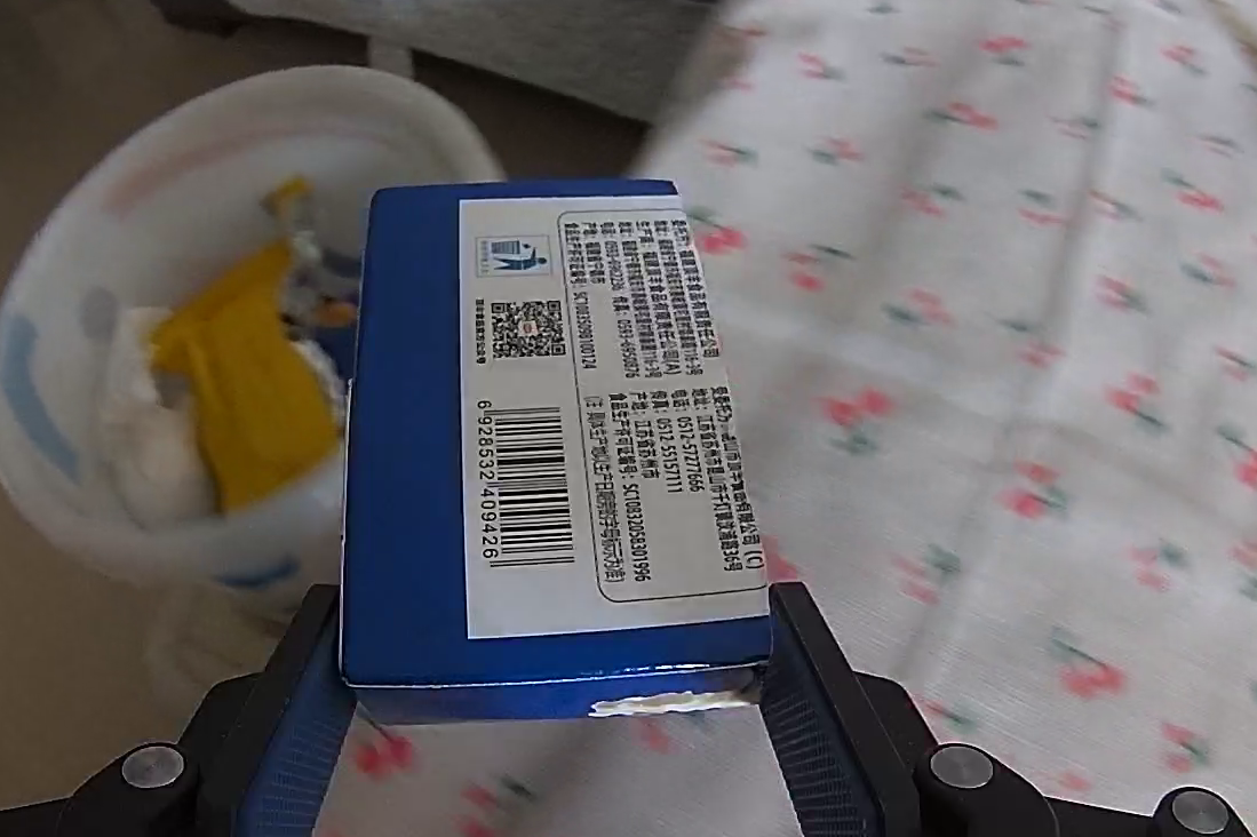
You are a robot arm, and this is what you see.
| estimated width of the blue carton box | 0.056 meters |
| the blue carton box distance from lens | 0.107 meters |
